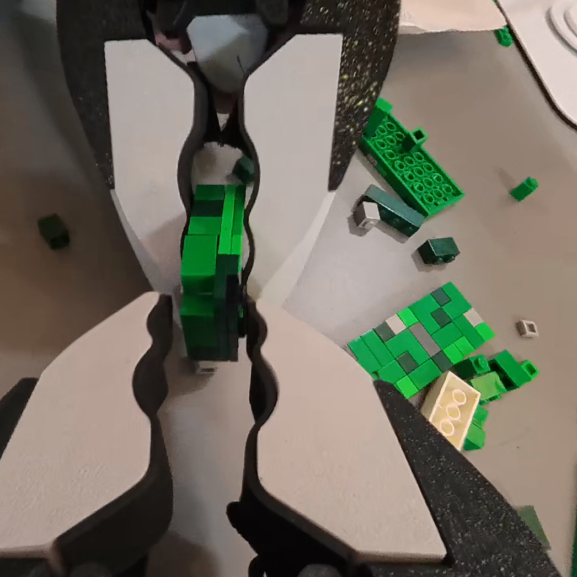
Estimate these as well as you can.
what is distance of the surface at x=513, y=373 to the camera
Approx. 22 cm
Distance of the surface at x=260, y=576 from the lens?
Approx. 14 cm
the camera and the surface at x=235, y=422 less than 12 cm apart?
No
